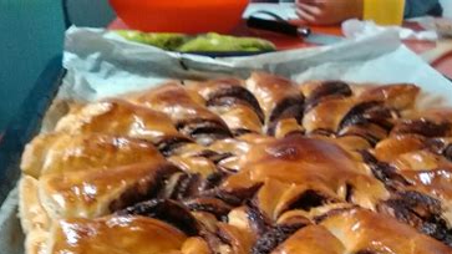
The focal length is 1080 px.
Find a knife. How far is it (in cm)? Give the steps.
Pixel: (293, 30)
Endpoints: (248, 19), (343, 40)
Size in the image = √((343 − 248)² + (40 − 19)²) = 97 px
Real size ≈ 16.4 cm
Depth = focal length × real size / size in the image = 1080 × 16.4 / 97 = 182.6 cm
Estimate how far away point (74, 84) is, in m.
1.461
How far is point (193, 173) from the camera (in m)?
1.177
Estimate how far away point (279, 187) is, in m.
1.148
